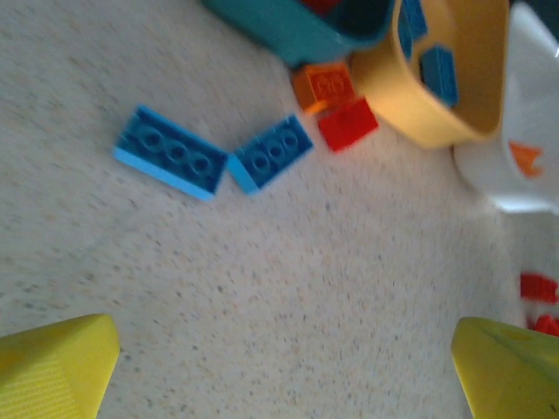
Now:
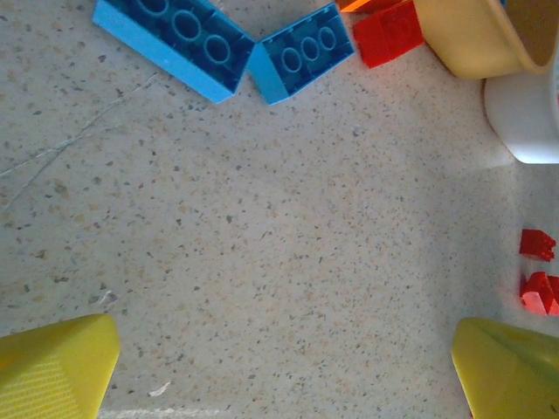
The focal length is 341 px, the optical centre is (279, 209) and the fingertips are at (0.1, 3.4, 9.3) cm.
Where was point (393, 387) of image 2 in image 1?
out of view
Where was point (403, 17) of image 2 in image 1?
[358, 111]
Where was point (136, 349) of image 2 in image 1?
[146, 401]
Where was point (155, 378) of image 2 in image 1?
out of view
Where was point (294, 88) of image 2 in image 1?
[264, 182]
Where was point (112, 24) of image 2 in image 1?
[127, 160]
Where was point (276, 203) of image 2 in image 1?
[260, 272]
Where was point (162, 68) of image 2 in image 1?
[164, 182]
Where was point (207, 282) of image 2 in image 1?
[204, 342]
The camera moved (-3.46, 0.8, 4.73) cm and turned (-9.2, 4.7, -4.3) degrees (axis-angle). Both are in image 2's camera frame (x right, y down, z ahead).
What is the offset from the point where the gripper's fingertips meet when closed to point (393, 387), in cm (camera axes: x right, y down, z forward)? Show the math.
Match in image 1: out of view, so can't triangulate
Estimated depth ≈ 27.5 cm
Right of the camera ≈ 9.3 cm
Down from the camera ≈ 14.5 cm
From the fingertips = (right, down, depth) - fingertips = (9.3, 14.5, 27.5) - (0.1, 3.4, 9.3) = (9.2, 11.1, 18.2) cm
If I closed now, would that point be between the fingertips? no
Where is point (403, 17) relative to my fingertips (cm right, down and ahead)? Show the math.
Match in image 1: (358, 111)
Lens distortion: small
Without the rotation = (358, 111) rotated by (9.2, -4.7, 4.3) degrees = (342, 56)
Parallax in x = 342 - 403 = -61 px
Pixels from centre = 342 - 279 = 63 px
Depth = (focal length · move right - pixels from centre · move ahead) / parallax = (341 · (-3.46) - 63 · 4.73) / (-61) = (-1179.86 - 297.99) / (-61) = -1477.85 / (-61) = 24.2 cm
Right of the camera ≈ 9.0 cm
Down from the camera ≈ -13.8 cm
From the fingertips = (right, down, depth) - fingertips = (9.0, -13.8, 24.2) - (0.1, 3.4, 9.3) = (8.9, -17.2, 14.9) cm
If I closed now, would that point be between the fingertips? no
